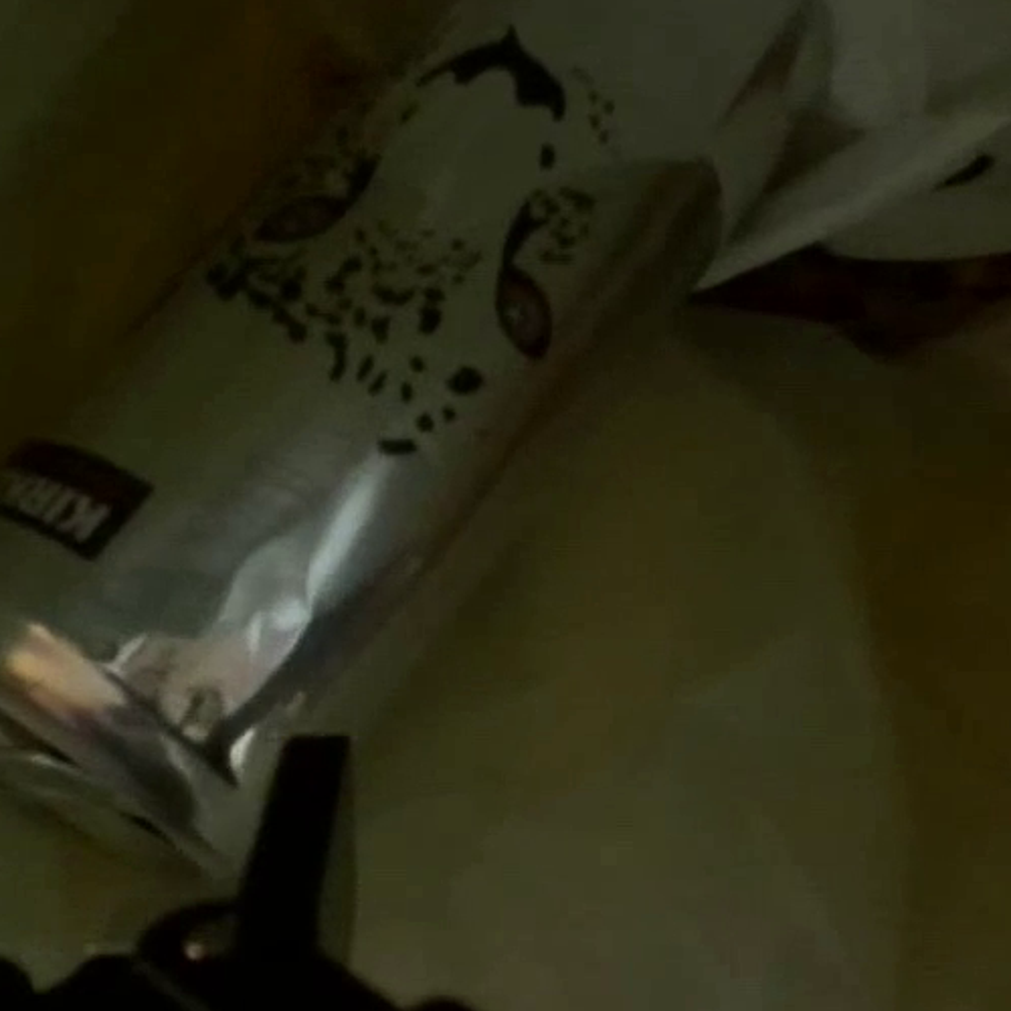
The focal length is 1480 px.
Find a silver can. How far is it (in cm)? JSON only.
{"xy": [189, 553], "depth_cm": 16.7}
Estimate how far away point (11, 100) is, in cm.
18.5
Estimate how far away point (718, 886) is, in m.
0.187
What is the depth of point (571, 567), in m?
0.212
